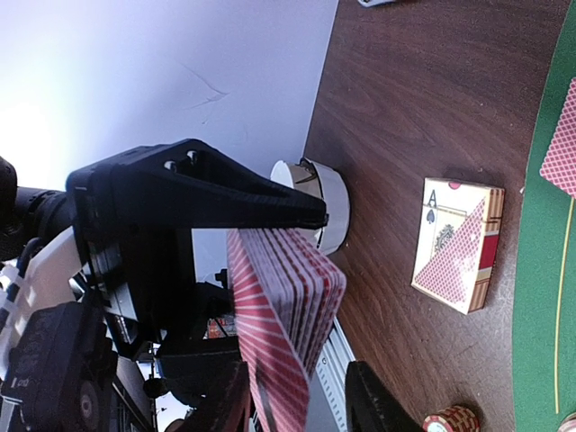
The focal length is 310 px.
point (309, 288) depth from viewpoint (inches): 3
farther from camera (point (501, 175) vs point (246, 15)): point (246, 15)
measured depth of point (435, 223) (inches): 9
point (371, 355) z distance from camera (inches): 13
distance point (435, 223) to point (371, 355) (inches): 8
